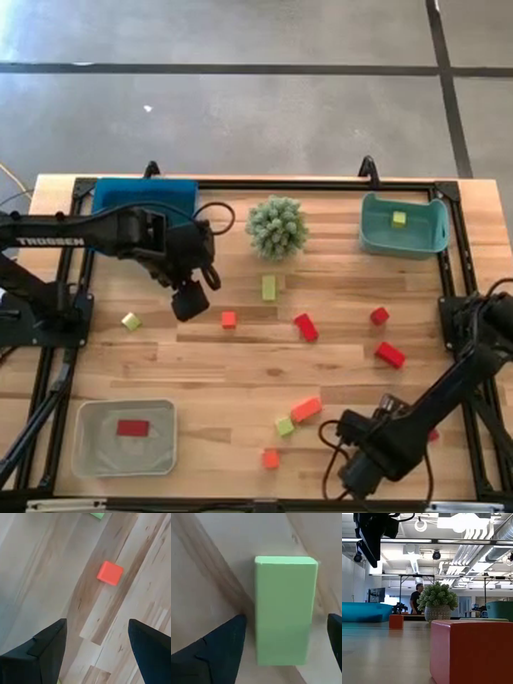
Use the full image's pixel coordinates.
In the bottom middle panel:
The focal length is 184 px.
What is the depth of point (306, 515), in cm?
8.8
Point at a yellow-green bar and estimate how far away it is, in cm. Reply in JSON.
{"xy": [285, 610], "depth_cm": 9.2}
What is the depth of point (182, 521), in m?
0.086
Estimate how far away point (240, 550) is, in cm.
9.3
